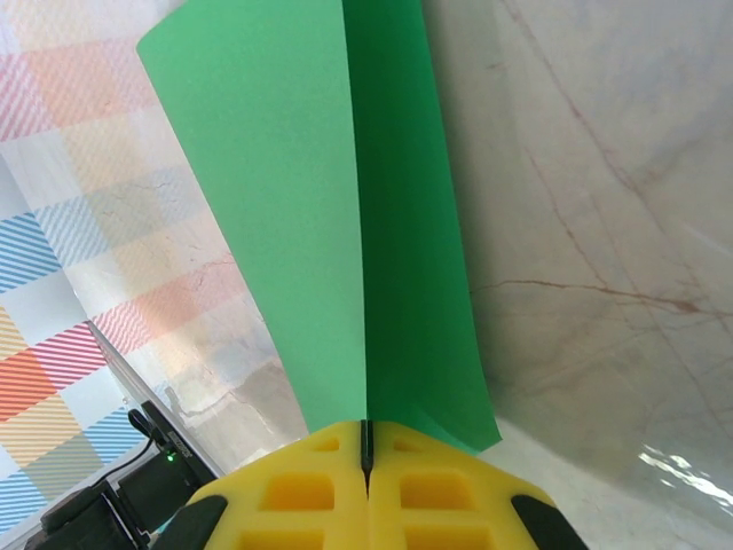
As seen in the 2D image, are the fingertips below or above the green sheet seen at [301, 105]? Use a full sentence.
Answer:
In the 2D image, the fingertips are below the green sheet seen at [301, 105].
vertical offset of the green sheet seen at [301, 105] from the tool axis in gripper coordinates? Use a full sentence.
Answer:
The gripper's vertical error to the green sheet seen at [301, 105], expressed in its own frame, is 6.4 centimeters up.
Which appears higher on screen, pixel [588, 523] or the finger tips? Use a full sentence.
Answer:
In the photo, the finger tips appear higher than pixel [588, 523].
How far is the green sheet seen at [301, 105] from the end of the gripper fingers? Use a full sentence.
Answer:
The distance separating the green sheet from the fingertips is 7.0 centimeters.
